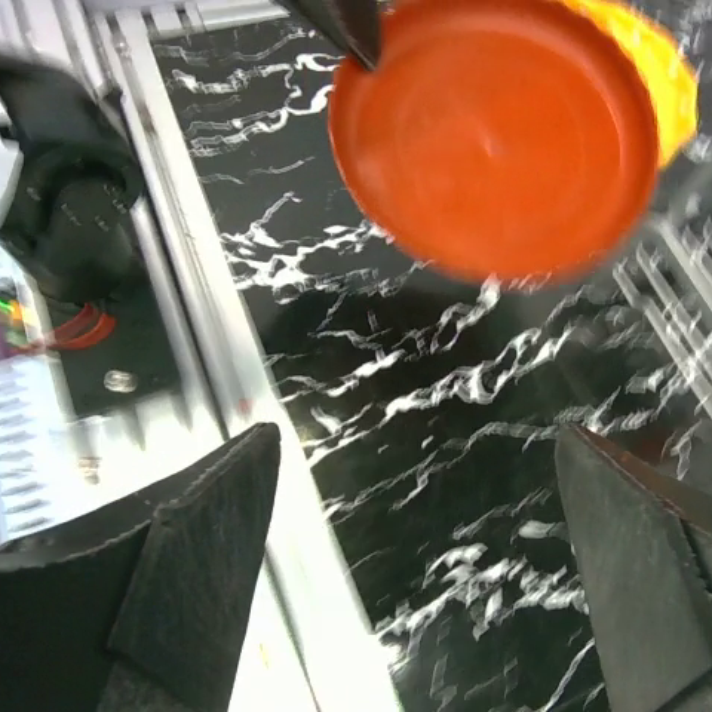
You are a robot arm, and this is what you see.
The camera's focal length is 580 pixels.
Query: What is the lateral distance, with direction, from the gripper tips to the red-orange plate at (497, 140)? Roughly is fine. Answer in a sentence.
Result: With respect to the gripper tips, the lateral displacement of the red-orange plate is 0.04 m to the right.
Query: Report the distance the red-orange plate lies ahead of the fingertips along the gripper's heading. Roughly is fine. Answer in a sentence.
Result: The forward offset of the red-orange plate from the gripper's fingertips along the approach axis is 0.21 m.
